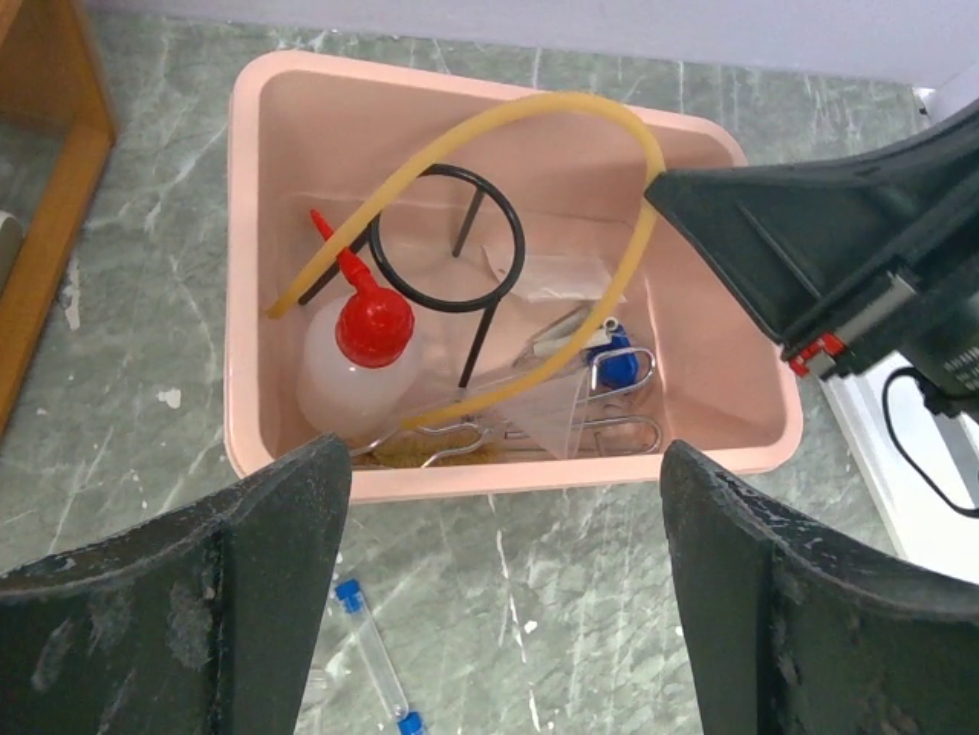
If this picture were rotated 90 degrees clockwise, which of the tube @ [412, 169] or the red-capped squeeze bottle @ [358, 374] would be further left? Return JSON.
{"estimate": "the red-capped squeeze bottle"}
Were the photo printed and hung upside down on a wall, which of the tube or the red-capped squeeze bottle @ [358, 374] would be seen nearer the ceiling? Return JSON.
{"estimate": "the red-capped squeeze bottle"}
